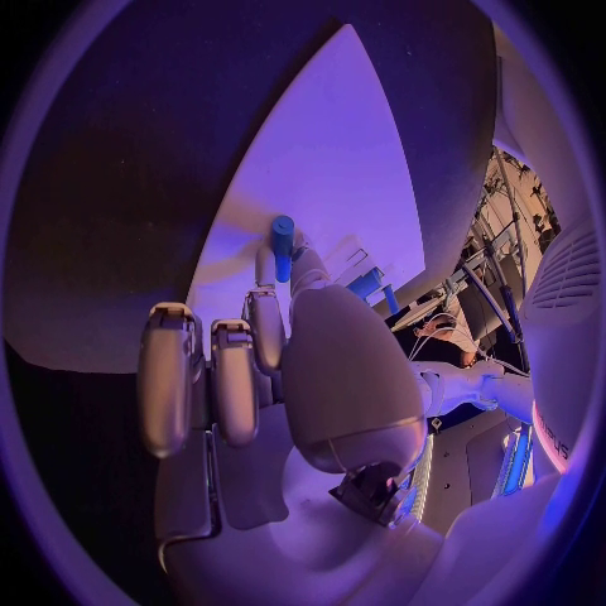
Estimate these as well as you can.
pixel (399, 285) depth from viewpoint: 33.0 cm
board position in the image: (341, 166)
